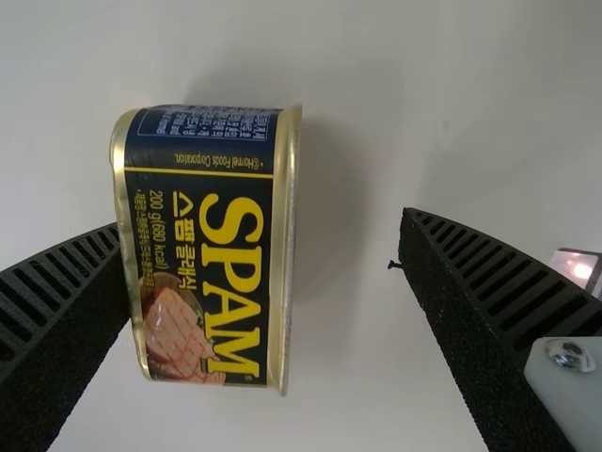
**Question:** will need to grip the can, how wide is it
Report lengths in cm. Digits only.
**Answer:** 5

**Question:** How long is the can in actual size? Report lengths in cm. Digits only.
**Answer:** 9

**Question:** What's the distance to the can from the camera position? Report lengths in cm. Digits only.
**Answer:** 10

